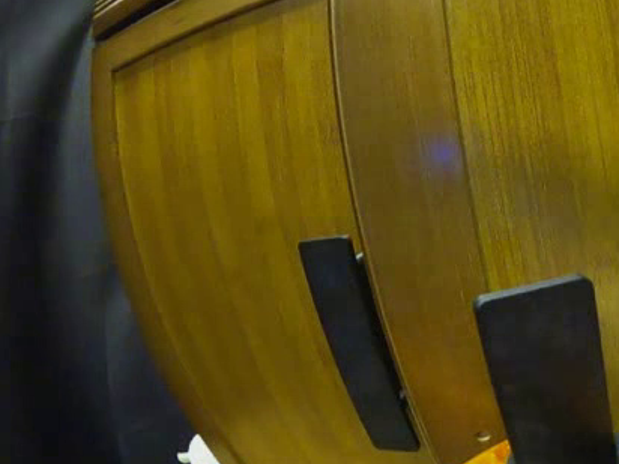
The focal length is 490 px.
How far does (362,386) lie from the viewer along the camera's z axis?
0.878ft

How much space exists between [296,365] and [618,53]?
29.3 cm

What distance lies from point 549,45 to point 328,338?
203 mm

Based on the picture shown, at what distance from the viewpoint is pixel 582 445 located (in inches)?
4.01

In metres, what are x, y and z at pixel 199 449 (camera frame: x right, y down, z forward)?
(-0.197, 0.326, 0.616)

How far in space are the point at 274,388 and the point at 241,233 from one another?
0.434ft

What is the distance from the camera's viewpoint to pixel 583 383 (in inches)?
3.98

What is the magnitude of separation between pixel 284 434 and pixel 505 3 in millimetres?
373

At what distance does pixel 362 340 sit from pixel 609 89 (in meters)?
0.188

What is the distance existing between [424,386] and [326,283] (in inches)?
4.20

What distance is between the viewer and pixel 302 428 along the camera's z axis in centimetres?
35.9

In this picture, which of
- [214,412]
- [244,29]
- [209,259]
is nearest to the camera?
[244,29]

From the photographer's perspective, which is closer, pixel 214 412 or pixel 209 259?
pixel 209 259

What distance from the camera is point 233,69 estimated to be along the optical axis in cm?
29.8

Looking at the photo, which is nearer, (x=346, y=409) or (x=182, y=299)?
(x=346, y=409)

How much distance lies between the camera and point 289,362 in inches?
13.26

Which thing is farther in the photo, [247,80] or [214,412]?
[214,412]

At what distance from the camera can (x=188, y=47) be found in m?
0.315

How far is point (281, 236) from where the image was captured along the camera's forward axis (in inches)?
12.04

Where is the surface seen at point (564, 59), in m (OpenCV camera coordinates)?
(0.078, -0.066, 0.133)

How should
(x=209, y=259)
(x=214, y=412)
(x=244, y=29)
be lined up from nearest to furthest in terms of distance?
(x=244, y=29) < (x=209, y=259) < (x=214, y=412)

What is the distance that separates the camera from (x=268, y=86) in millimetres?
287

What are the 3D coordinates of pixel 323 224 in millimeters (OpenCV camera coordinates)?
(9, -5, 288)
